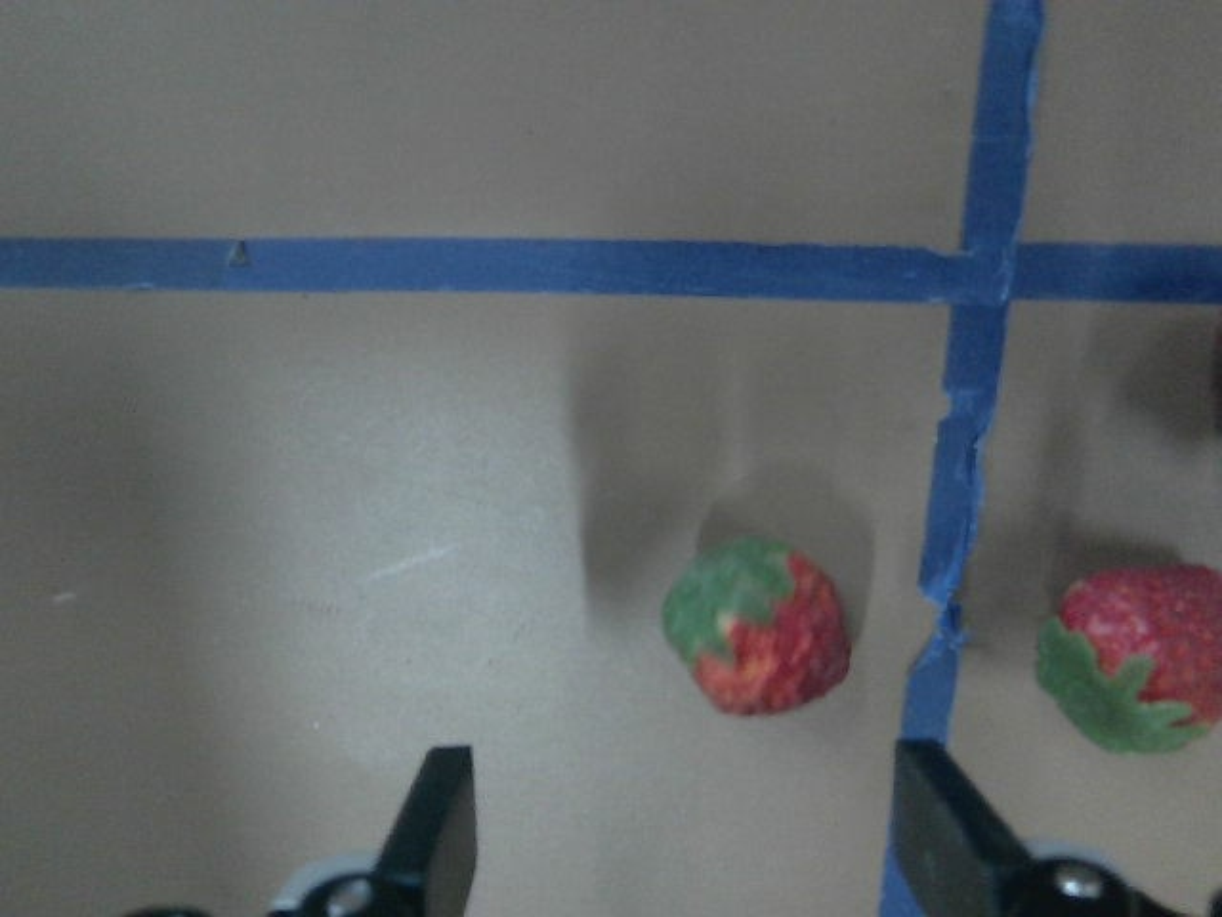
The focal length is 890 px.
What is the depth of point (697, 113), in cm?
15.2
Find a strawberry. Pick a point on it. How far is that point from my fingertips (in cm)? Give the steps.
Where the fingertips would meet: pixel (681, 781), depth ≈ 16.0 cm
Strawberry: pixel (753, 619), depth ≈ 15.0 cm
Forward = object depth - fingertip depth = 15.0 - 16.0 = -1.0 cm
Right of the fingertips ≈ 1.1 cm
Down from the fingertips ≈ -3.1 cm
Distance = √(forward² + right² + down²) = √((-1.0)² + 1.1² + (-3.1)²) = 3.4 cm
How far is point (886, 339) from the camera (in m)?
0.16
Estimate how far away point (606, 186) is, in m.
0.16
